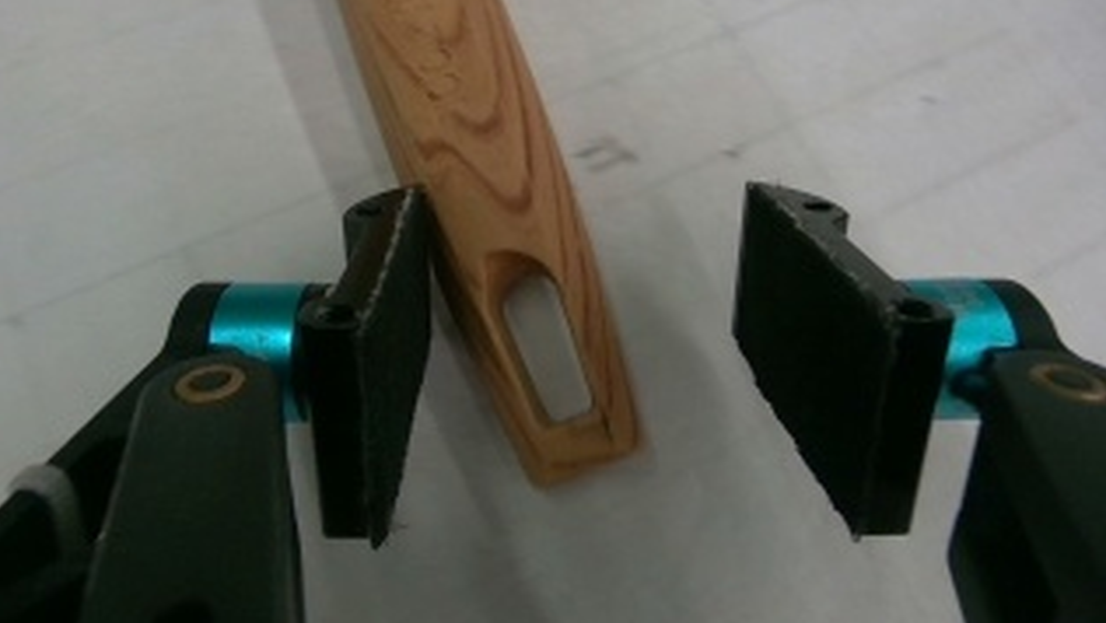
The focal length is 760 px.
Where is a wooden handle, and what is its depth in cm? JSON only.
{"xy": [460, 106], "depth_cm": 9.4}
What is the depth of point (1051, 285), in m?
0.119
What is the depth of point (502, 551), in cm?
9.9
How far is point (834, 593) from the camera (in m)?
0.101
